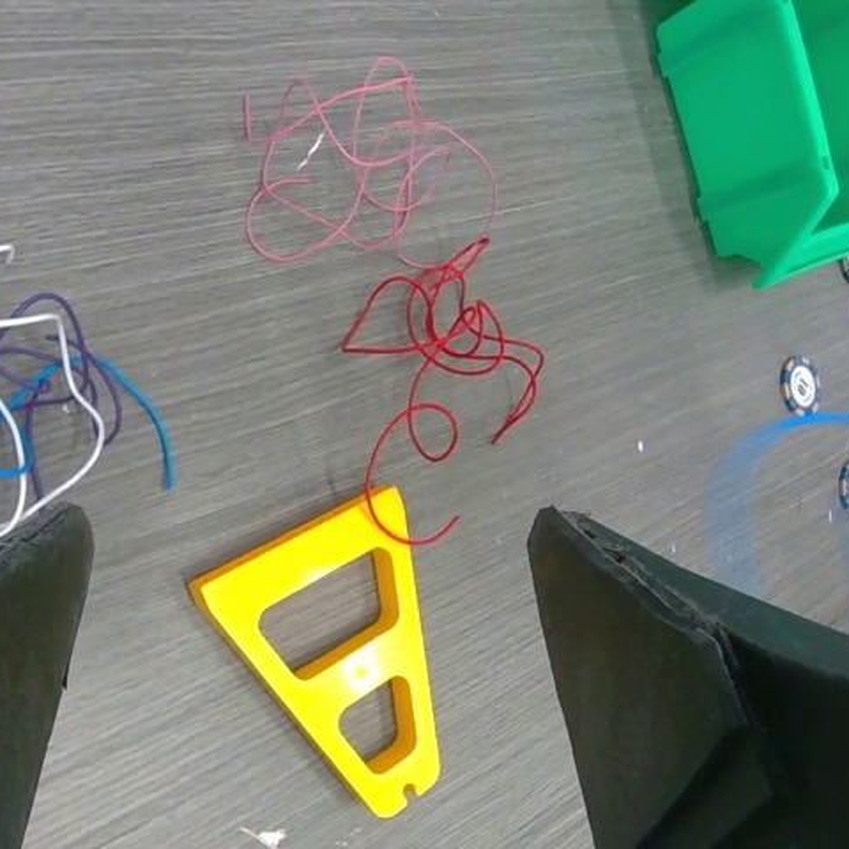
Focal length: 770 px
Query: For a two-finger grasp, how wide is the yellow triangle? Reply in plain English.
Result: Roughly 72 millimetres.
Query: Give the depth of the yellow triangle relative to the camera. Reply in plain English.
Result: Roughly 319 millimetres.
